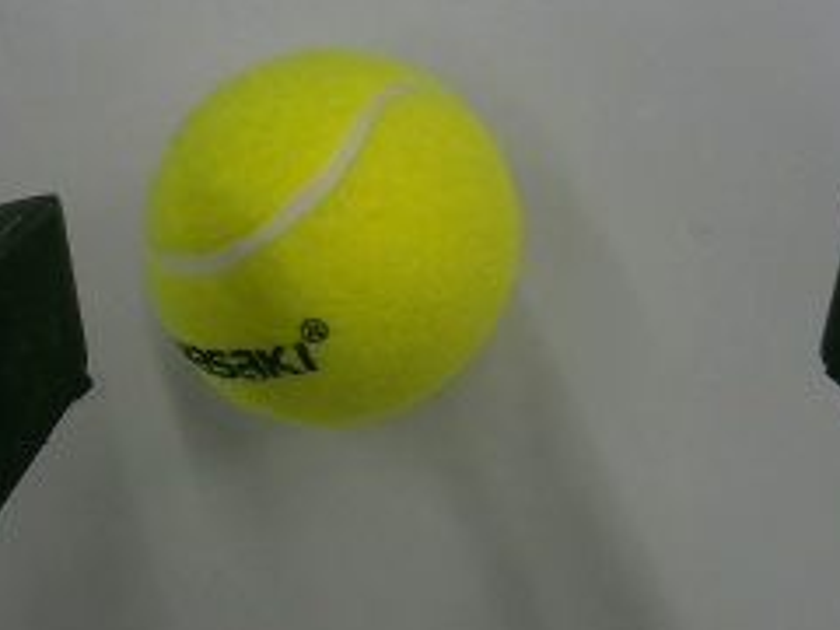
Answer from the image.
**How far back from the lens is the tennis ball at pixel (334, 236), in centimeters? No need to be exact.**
11 cm

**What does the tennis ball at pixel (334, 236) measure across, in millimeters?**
61 mm

